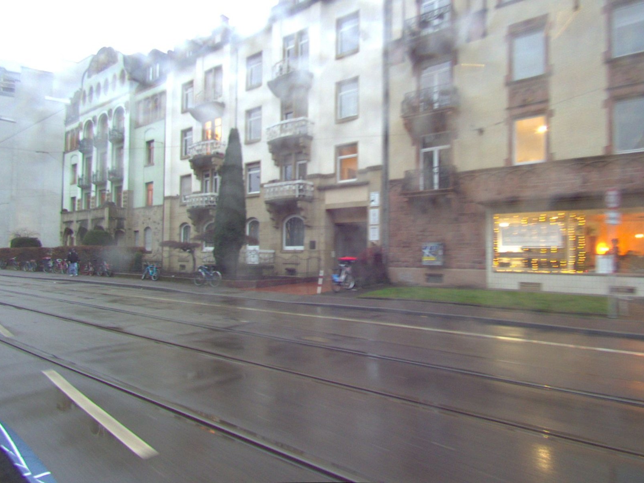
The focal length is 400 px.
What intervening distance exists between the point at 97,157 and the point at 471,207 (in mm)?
35846

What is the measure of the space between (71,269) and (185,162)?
10625 mm

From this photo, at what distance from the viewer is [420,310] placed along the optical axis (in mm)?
11347

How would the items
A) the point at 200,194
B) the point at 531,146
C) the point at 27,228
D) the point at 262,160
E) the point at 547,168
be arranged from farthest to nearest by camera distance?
the point at 27,228
the point at 200,194
the point at 262,160
the point at 531,146
the point at 547,168

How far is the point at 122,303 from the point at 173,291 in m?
4.86

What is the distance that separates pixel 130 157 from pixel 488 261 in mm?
30852

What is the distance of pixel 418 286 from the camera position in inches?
642

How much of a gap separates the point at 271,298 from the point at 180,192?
19.8 meters

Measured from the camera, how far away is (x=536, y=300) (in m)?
11.5

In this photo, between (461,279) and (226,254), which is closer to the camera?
(461,279)

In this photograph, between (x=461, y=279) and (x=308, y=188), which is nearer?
(x=461, y=279)

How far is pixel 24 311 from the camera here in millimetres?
10385

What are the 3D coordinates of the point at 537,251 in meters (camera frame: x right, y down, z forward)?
(8.61, 0.38, 15.86)

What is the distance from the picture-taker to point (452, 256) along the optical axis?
1799cm

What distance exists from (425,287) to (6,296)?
15.2 meters

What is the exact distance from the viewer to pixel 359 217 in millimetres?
21824

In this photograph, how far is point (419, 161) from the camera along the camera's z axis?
19.2 meters

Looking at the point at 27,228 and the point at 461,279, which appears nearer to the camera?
the point at 461,279

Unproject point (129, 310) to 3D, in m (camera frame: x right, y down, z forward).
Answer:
(-5.05, 1.76, 10.63)

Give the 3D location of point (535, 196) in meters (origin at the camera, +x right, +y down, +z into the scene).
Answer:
(8.57, -1.77, 16.00)

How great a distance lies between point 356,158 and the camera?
992 inches

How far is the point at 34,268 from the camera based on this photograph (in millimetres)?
32333

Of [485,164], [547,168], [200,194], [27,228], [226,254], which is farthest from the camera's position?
[27,228]
